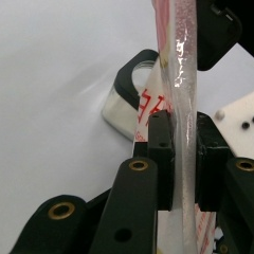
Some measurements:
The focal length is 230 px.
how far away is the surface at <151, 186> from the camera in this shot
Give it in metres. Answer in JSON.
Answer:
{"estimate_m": 0.065}
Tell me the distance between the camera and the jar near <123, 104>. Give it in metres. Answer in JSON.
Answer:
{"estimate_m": 0.250}
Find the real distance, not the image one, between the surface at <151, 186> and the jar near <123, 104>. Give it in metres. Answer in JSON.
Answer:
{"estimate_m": 0.189}
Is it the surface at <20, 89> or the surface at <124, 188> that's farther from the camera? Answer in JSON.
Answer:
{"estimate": "surface at <20, 89>"}
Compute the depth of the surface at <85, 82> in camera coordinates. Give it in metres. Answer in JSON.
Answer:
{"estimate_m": 0.317}
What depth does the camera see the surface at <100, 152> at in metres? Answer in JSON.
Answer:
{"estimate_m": 0.285}
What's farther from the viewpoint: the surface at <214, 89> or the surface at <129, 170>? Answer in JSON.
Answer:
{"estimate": "surface at <214, 89>"}
